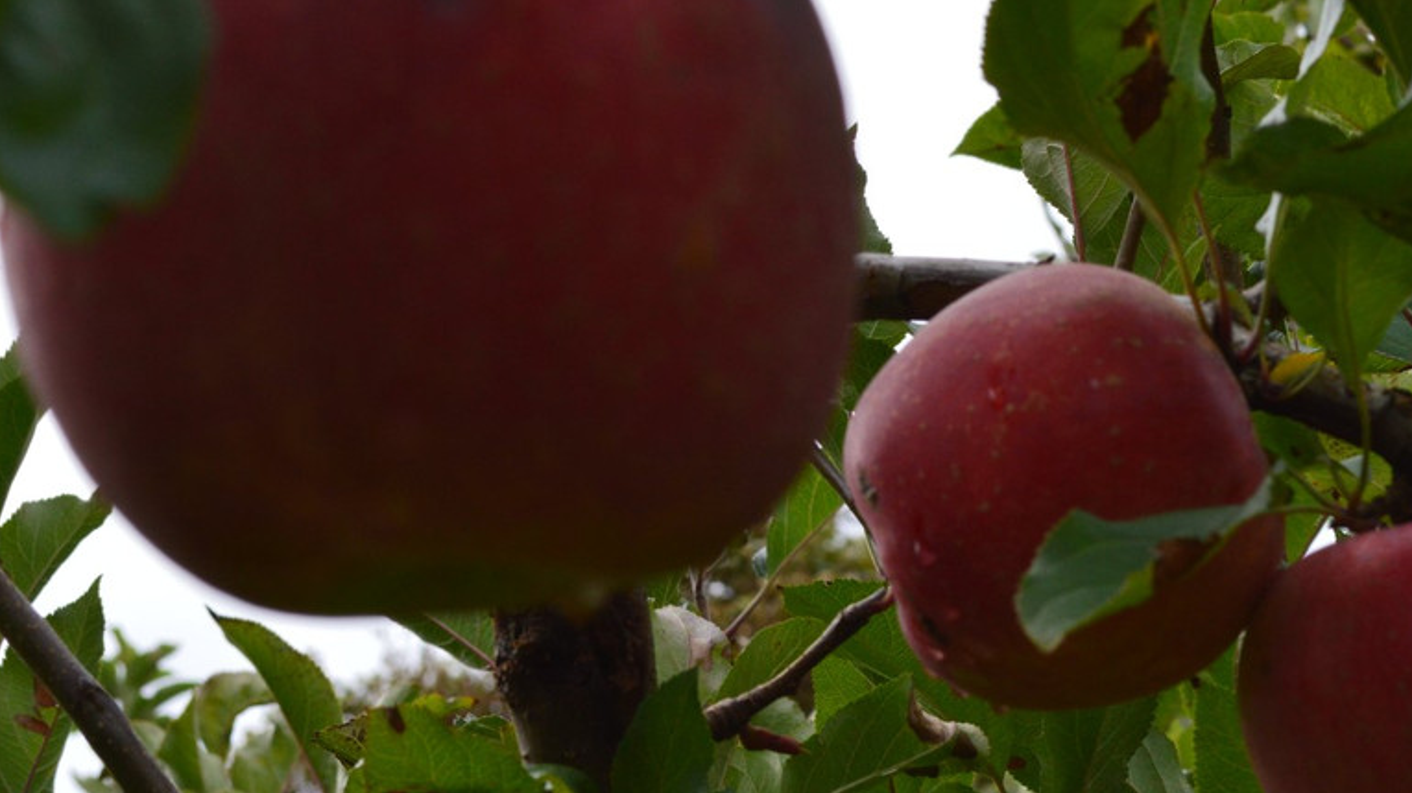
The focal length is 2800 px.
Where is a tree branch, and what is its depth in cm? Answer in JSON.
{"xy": [796, 668], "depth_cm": 56.0}
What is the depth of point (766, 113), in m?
0.333
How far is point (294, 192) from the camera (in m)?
0.315
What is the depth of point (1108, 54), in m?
0.458
